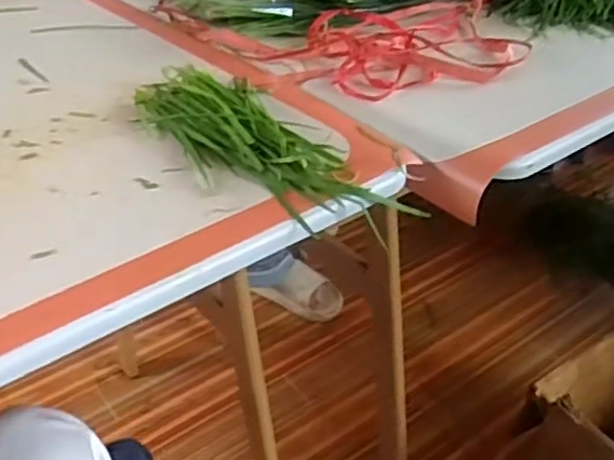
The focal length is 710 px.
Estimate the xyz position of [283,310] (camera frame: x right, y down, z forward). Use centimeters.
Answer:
(-5.0, 17.0, 151.6)

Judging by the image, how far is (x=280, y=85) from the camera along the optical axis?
0.73 metres

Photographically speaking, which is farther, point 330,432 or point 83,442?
point 330,432

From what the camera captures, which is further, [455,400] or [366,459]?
[455,400]

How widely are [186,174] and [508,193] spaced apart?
1.28 m

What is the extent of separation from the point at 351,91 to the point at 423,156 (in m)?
0.12

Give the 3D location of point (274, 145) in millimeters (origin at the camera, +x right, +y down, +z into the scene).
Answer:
(-28, -72, 593)

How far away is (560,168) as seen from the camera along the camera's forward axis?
199.4 cm

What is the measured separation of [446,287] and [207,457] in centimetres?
62.6

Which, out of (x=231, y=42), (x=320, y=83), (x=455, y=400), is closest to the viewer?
(x=320, y=83)

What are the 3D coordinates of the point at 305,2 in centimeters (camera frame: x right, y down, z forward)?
(-0.2, -29.6, 90.5)

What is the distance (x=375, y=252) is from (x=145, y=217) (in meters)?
0.44

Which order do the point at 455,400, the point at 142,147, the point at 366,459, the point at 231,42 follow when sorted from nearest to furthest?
the point at 142,147
the point at 231,42
the point at 366,459
the point at 455,400

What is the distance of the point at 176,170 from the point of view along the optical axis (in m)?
0.60

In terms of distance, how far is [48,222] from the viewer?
1.797ft

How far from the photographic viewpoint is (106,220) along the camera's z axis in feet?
1.79

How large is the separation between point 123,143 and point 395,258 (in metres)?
0.39

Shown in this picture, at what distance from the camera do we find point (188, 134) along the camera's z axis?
2.083 feet

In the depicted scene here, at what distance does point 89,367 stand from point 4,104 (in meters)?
0.73

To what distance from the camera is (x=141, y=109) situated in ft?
2.22

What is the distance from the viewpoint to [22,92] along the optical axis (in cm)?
73.8

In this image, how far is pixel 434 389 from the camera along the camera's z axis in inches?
52.68
